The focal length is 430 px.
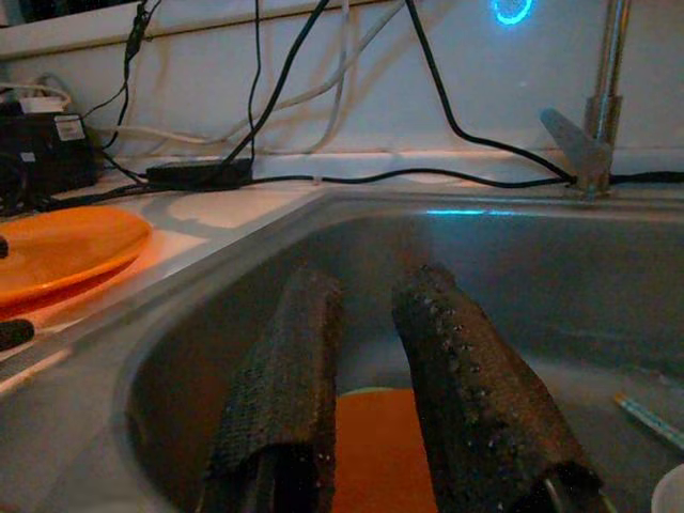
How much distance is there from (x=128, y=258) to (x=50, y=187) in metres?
0.415

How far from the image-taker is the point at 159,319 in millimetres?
238

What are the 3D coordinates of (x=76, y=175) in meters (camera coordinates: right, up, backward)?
(-0.390, 0.117, -0.635)

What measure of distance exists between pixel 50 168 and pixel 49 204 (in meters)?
0.126

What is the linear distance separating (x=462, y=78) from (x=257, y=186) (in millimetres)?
277

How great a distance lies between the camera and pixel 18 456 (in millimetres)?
145

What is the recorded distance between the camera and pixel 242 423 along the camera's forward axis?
2.33 inches

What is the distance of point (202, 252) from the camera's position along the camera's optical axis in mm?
339

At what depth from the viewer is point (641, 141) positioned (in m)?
0.416

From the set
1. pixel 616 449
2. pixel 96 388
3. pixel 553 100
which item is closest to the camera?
pixel 96 388

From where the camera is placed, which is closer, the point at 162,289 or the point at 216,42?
the point at 162,289

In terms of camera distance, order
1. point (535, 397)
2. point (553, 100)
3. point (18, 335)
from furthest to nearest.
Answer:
point (553, 100) → point (18, 335) → point (535, 397)

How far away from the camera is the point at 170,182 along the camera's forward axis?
0.566 m

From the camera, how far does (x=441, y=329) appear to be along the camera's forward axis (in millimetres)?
73

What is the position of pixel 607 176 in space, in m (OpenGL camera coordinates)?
(0.239, 0.068, -0.369)

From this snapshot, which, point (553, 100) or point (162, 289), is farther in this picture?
point (553, 100)

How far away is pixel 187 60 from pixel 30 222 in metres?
0.294

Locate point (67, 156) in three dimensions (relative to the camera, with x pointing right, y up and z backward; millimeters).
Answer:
(-396, 144, -625)

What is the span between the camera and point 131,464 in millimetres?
150

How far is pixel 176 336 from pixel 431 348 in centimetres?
19.6

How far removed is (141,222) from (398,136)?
0.973 ft

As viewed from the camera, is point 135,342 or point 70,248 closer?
point 135,342

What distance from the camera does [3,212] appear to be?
49.2cm
